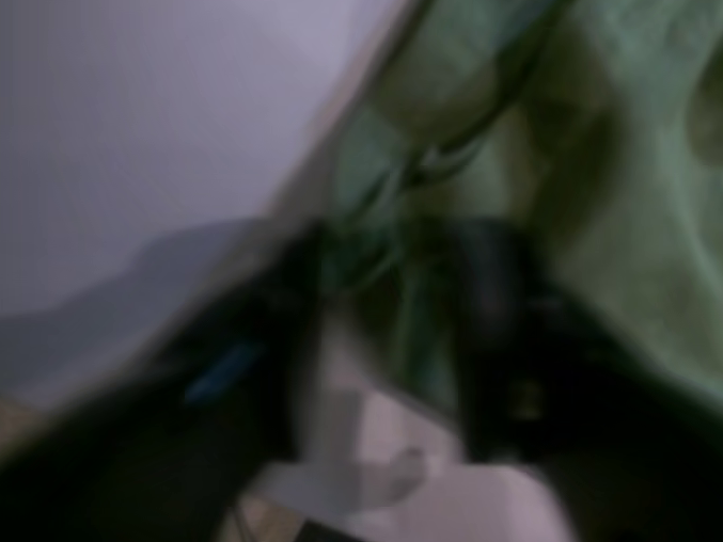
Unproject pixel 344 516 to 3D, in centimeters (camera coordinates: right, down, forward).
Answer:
(-0.4, 5.8, 13.6)

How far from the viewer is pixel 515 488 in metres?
0.140

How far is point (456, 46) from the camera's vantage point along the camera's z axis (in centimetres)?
12.1

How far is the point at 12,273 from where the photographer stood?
0.118 metres

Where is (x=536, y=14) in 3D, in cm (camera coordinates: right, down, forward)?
(3.7, -5.4, 12.2)

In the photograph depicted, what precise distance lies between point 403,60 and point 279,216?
0.041 meters

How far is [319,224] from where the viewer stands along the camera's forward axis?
121mm

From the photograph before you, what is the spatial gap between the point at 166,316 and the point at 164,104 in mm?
42

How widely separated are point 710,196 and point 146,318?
0.128 meters

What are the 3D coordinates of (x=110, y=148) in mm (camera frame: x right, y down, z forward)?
(-48, -24, 117)

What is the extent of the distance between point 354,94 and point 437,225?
0.106 feet

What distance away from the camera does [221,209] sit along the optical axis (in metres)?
0.121

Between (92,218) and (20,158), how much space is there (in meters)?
0.016

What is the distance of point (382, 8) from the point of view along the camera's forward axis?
0.119 metres

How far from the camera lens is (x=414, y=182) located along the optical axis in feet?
0.385

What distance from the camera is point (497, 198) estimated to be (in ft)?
0.393

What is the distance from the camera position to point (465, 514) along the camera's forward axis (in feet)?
0.452
